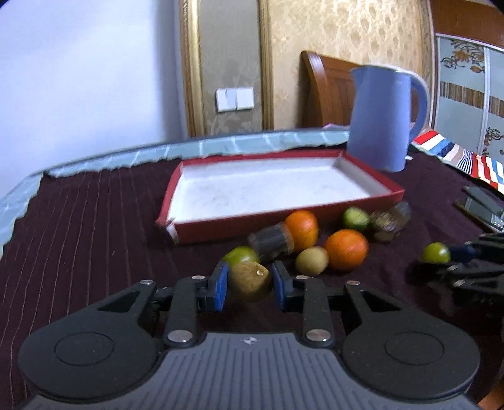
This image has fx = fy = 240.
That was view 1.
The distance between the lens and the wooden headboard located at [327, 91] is 1.069 m.
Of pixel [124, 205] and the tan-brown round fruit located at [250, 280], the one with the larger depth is pixel [124, 205].
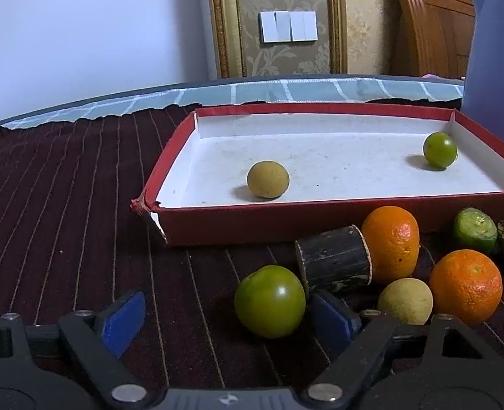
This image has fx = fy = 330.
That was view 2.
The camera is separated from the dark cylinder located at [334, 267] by 0.159 m.
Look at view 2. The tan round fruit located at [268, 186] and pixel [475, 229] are 0.148 m apart.
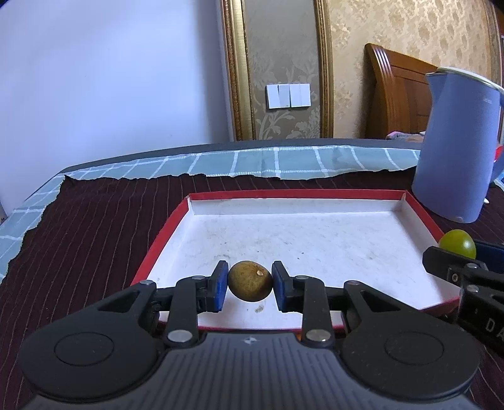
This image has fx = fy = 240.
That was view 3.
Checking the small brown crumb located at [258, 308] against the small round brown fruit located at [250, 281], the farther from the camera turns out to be the small brown crumb.
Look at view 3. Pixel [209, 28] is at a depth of 0.663 m.
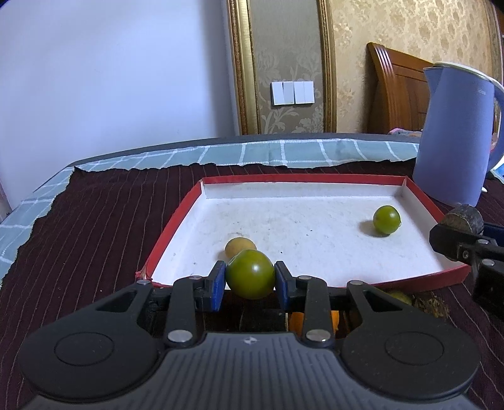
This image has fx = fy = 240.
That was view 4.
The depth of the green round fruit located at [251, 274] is 0.132 m.
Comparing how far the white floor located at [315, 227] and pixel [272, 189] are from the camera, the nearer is the white floor located at [315, 227].
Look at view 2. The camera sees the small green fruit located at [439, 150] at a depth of 0.268 m.
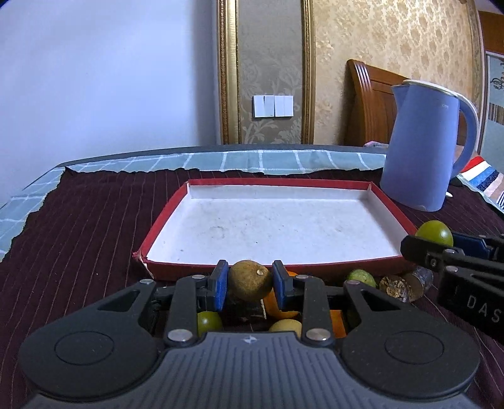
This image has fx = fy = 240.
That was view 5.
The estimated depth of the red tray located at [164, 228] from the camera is 0.283 m.
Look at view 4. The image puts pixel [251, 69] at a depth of 0.712 m.
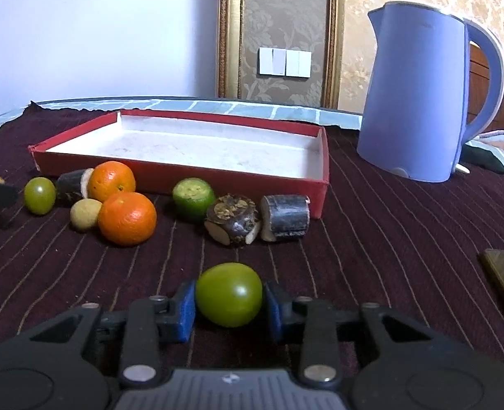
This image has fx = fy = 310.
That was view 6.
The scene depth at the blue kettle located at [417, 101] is 0.323 m.
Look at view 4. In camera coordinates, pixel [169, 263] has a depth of 0.227 m.
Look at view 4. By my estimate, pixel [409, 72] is 0.823 m from the camera.
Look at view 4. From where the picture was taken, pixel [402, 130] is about 0.863 m away.
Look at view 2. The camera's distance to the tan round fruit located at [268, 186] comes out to 0.242 m.
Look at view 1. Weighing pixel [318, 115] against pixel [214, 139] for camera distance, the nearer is pixel [214, 139].
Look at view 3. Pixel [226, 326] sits 0.184 m from the camera.
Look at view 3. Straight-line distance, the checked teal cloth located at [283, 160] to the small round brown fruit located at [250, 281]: 0.386 m.
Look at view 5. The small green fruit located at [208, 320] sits 0.165 m from the camera.
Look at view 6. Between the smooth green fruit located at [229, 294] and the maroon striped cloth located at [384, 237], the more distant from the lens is the maroon striped cloth.
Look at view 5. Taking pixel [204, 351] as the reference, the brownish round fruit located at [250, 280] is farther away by 0.081 m.
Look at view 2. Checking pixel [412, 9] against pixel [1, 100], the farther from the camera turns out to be pixel [412, 9].
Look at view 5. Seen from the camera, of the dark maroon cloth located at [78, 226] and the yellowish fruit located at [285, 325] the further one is the dark maroon cloth.
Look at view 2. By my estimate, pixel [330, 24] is 0.875 m from the camera.
